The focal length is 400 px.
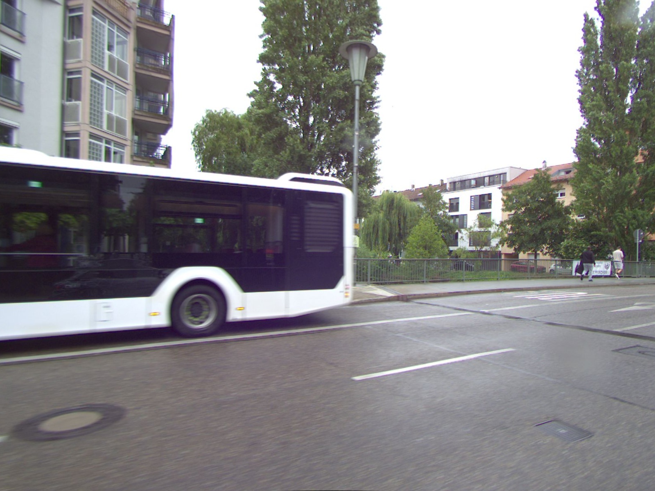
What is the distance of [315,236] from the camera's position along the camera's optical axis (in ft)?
27.4

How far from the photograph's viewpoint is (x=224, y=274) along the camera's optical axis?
24.8ft

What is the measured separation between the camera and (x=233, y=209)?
9605mm

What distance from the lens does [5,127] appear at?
1858 centimetres

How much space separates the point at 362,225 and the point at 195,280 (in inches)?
146

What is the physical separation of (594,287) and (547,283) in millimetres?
1895

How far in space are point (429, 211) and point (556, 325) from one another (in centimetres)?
5209

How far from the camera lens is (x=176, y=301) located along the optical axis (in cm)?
703

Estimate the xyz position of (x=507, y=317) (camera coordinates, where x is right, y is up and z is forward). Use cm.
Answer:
(396, -153, 880)

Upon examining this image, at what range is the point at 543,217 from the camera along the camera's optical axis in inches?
1675

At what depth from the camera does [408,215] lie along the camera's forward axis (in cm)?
5848

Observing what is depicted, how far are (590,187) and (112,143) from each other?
37.8 meters

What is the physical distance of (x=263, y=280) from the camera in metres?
7.82

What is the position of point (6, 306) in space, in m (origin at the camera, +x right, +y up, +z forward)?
(-4.65, -0.85, 5.90)

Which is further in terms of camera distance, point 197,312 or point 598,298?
point 598,298

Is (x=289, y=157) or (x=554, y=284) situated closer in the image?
(x=554, y=284)

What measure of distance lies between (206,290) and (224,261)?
2.13ft

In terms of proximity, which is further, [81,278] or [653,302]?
[653,302]

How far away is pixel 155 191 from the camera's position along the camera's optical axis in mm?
7048

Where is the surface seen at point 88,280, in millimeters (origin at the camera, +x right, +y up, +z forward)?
(-3773, -533, 6426)

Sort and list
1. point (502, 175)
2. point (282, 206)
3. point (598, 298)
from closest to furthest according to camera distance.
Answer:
point (282, 206) < point (598, 298) < point (502, 175)

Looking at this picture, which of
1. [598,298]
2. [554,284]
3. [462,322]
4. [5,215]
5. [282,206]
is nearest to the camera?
[5,215]

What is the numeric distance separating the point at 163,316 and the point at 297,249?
2.79 metres
